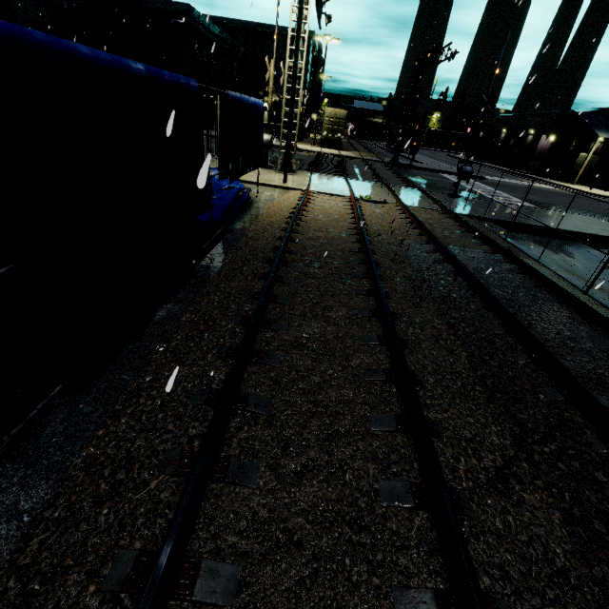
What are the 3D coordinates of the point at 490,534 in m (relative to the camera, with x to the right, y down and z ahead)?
(1.55, 1.92, 2.54)

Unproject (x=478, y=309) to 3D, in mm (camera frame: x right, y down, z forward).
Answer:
(3422, 103, 6000)

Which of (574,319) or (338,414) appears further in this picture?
(574,319)

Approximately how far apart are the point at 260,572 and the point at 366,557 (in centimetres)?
80

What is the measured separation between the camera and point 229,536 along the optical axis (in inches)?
90.5

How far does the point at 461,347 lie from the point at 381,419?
2426 mm

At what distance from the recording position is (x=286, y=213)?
10.0 meters

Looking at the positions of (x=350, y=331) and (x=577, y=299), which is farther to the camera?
(x=577, y=299)

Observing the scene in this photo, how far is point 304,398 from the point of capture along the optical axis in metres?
3.54

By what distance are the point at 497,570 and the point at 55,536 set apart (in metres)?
3.31

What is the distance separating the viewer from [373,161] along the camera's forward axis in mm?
31594

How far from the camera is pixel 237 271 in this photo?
6.14m

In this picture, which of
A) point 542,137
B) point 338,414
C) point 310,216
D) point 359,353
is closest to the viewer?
point 338,414

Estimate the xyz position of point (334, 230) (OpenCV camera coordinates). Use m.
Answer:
(0.90, -2.21, 9.14)

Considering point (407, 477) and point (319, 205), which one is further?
point (319, 205)

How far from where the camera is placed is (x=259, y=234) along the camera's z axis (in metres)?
8.16

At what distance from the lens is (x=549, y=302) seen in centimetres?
675

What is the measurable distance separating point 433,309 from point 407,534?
168 inches

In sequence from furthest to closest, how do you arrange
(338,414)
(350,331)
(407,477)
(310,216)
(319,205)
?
(319,205) > (310,216) > (350,331) > (338,414) > (407,477)

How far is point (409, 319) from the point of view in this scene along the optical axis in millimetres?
5340

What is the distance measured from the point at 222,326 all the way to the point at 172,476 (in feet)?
7.22

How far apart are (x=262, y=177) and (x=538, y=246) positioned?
12.2 metres

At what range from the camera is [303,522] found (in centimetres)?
245
